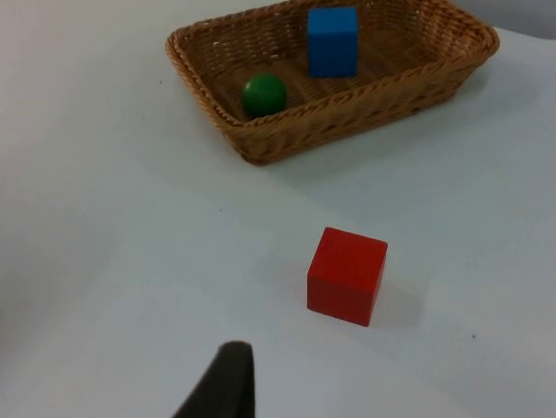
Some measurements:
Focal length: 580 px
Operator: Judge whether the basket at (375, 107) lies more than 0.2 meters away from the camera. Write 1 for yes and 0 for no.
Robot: 1
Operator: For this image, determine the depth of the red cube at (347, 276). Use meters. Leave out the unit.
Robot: 0.412
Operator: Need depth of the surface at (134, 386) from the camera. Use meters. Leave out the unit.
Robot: 0.413
